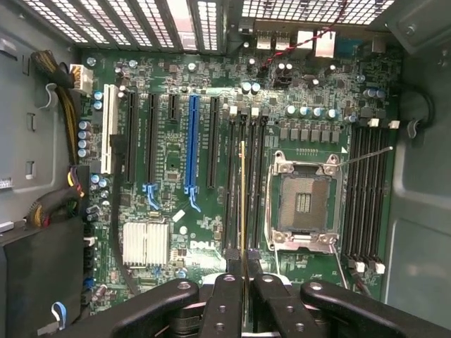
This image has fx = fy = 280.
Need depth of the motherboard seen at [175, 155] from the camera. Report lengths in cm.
Approximately 28.2 cm
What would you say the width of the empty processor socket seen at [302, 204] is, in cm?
Approximately 4.9 cm
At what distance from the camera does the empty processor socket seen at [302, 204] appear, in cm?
Approximately 28.5 cm
